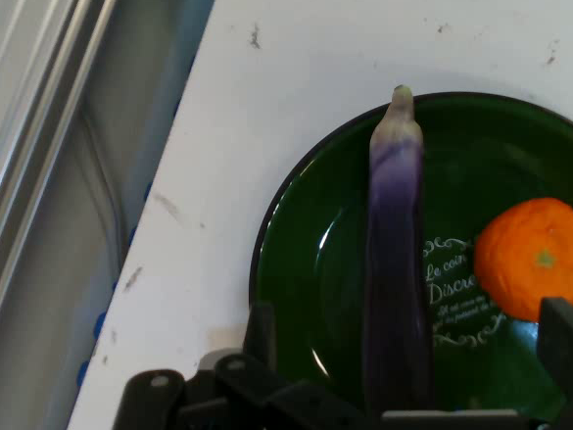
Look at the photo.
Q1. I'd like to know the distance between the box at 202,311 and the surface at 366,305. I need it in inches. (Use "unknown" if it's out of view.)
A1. unknown

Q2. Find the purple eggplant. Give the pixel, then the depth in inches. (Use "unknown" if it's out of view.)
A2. 398,272, 12.6 inches

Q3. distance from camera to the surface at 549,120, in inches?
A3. About 12.7 inches.

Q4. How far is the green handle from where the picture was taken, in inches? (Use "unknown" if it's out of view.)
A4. unknown

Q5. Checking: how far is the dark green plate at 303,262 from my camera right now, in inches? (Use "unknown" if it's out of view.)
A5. About 14.4 inches.

